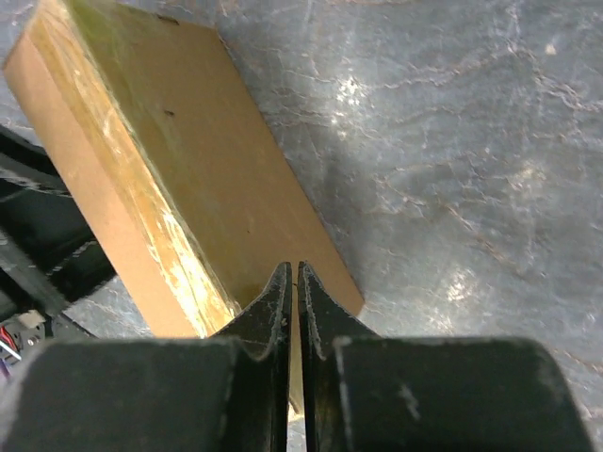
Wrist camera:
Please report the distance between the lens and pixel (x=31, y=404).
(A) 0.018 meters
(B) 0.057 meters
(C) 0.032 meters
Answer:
(C)
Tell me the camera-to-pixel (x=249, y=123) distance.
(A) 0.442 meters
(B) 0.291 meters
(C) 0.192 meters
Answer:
(C)
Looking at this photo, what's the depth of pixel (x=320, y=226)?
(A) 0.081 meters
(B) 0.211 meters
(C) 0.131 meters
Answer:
(B)
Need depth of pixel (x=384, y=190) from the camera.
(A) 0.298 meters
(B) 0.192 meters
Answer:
(B)
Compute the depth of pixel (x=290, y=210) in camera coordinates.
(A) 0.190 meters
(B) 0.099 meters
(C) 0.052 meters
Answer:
(A)
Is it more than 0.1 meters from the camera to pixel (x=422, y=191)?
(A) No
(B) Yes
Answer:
(B)
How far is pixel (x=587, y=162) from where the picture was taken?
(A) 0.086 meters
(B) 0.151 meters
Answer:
(B)
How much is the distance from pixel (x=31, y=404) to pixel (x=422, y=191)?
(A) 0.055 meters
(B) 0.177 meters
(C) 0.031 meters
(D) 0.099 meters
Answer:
(B)
